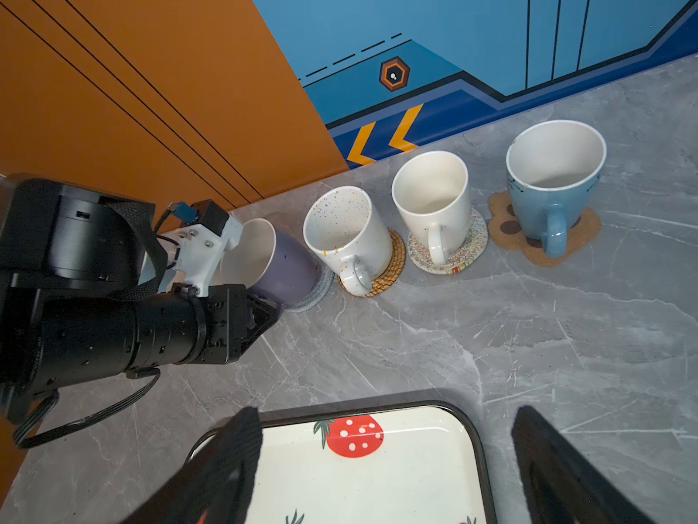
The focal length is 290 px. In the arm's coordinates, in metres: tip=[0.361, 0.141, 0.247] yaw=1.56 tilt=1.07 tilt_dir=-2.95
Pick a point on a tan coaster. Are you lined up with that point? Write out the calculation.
Tan coaster: at (507, 235)
Spot straight below the gripper: (472, 442)
Gap right in the image: about 0.072 m
Gap up in the image: about 0.204 m
Image right, in the arm's axes = (cos(yaw), sin(yaw)) = (cos(1.56), sin(1.56)) = (0.011, 1.000)
Image up, in the arm's axes = (-sin(yaw), cos(yaw)) = (-1.000, 0.011)
Move = gap right * image right + gap up * image up = 0.072 * (0.011, 1.000) + 0.204 * (-1.000, 0.011) = (-0.203, 0.074) m
Goal = tip + move = (0.361, 0.141) + (-0.203, 0.074) = (0.158, 0.215) m
Length of the move = sqrt((-0.203)^2 + 0.074^2) = 0.216 m
Lined up (within 0.02 m)? 0.216 >= 0.02, so no
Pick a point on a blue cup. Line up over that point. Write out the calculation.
Blue cup: at (556, 155)
Spot straight below the gripper: (472, 442)
Gap right in the image: about 0.129 m
Gap up in the image: about 0.233 m
Image right, in the arm's axes = (cos(yaw), sin(yaw)) = (cos(1.56), sin(1.56)) = (0.011, 1.000)
Image up, in the arm's axes = (-sin(yaw), cos(yaw)) = (-1.000, 0.011)
Move = gap right * image right + gap up * image up = 0.129 * (0.011, 1.000) + 0.233 * (-1.000, 0.011) = (-0.232, 0.132) m
Goal = tip + move = (0.361, 0.141) + (-0.232, 0.132) = (0.129, 0.273) m
Length of the move = sqrt((-0.232)^2 + 0.132^2) = 0.267 m
Lined up to begin with (within 0.02 m)? 0.267 >= 0.02, so no
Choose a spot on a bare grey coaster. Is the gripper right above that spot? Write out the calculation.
Bare grey coaster: at (312, 299)
Spot straight below the gripper: (472, 442)
Gap right in the image: about -0.201 m
Gap up in the image: about 0.168 m
Image right, in the arm's axes = (cos(yaw), sin(yaw)) = (cos(1.56), sin(1.56)) = (0.011, 1.000)
Image up, in the arm's axes = (-sin(yaw), cos(yaw)) = (-1.000, 0.011)
Move = gap right * image right + gap up * image up = -0.201 * (0.011, 1.000) + 0.168 * (-1.000, 0.011) = (-0.170, -0.199) m
Goal = tip + move = (0.361, 0.141) + (-0.170, -0.199) = (0.191, -0.058) m
Length of the move = sqrt((-0.170)^2 + (-0.199)^2) = 0.262 m
Lined up (within 0.02 m)? 0.262 >= 0.02, so no
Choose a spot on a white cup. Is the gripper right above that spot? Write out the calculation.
White cup: at (344, 230)
Spot straight below the gripper: (472, 442)
Gap right in the image: about -0.138 m
Gap up in the image: about 0.243 m
Image right, in the arm's axes = (cos(yaw), sin(yaw)) = (cos(1.56), sin(1.56)) = (0.011, 1.000)
Image up, in the arm's axes = (-sin(yaw), cos(yaw)) = (-1.000, 0.011)
Move = gap right * image right + gap up * image up = -0.138 * (0.011, 1.000) + 0.243 * (-1.000, 0.011) = (-0.245, -0.135) m
Goal = tip + move = (0.361, 0.141) + (-0.245, -0.135) = (0.116, 0.006) m
Length of the move = sqrt((-0.245)^2 + (-0.135)^2) = 0.280 m
Lined up (within 0.02 m)? 0.280 >= 0.02, so no
